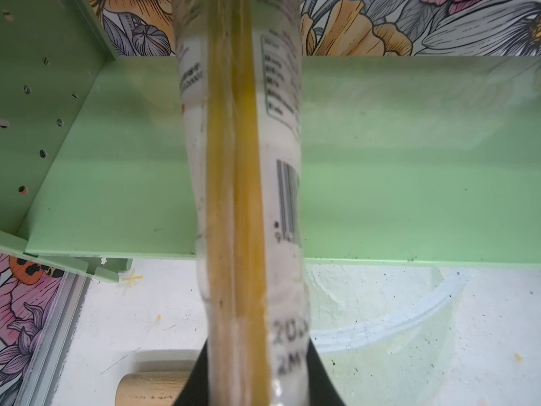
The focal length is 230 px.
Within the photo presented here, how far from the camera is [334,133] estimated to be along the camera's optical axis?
0.627ft

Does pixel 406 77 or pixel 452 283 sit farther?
pixel 452 283

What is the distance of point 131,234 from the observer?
0.151 m

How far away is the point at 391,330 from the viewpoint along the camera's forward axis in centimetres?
24.8

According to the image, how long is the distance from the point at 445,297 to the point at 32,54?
1.401 ft

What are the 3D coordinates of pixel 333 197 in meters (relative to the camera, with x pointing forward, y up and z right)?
(0.166, 0.004, 0.044)

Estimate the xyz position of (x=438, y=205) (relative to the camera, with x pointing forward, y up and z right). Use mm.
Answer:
(166, -1, 116)

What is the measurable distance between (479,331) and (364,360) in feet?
0.403

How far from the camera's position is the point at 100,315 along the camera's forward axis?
242mm

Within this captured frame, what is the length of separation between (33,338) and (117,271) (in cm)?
13.6

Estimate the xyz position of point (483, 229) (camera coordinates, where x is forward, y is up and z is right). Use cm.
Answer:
(16.0, -1.6, 13.9)

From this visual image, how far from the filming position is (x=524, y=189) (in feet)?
0.568

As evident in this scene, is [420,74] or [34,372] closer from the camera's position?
[420,74]

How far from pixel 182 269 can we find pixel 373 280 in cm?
21.8

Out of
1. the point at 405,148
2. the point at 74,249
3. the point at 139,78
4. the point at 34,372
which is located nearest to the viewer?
the point at 74,249

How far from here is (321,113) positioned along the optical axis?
0.656 ft

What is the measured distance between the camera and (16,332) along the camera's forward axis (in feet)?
0.797

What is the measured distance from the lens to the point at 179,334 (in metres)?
0.238

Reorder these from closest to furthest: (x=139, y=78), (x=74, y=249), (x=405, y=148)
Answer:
1. (x=74, y=249)
2. (x=405, y=148)
3. (x=139, y=78)

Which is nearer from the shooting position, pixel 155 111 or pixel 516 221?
pixel 516 221

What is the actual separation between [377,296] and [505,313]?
0.129 meters

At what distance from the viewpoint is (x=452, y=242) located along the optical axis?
0.155 metres

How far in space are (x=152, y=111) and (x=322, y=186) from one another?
159mm
